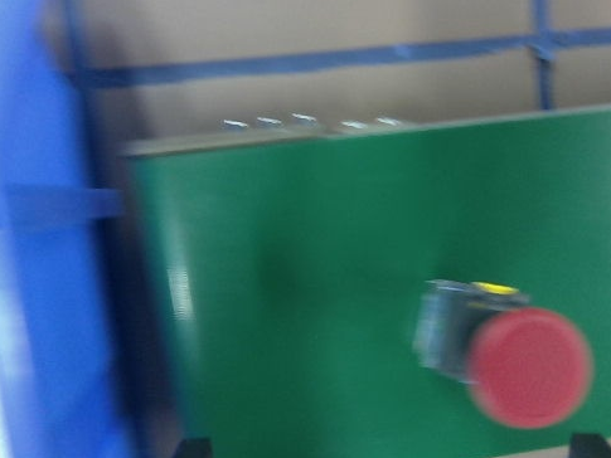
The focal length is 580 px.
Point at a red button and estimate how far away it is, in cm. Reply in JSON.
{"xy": [529, 366], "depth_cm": 21.3}
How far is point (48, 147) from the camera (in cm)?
23.2
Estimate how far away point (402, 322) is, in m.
0.25
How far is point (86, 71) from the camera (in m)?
0.29
